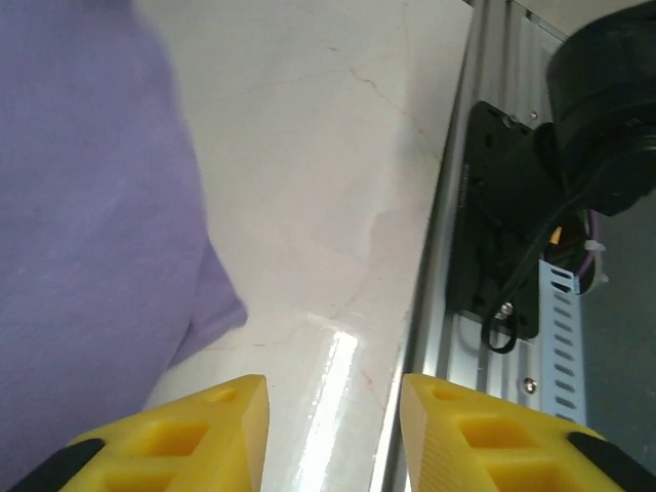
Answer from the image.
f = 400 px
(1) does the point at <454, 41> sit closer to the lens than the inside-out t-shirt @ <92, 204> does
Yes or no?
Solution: no
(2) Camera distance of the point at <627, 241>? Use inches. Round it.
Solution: The depth is 15 in.
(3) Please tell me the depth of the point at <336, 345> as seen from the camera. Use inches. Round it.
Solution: About 9 in.
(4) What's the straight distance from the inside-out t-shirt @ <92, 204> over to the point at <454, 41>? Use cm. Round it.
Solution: About 35 cm, straight-line.
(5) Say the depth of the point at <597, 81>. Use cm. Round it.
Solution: 19 cm.
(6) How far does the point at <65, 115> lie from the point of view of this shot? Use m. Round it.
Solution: Maybe 0.21 m.
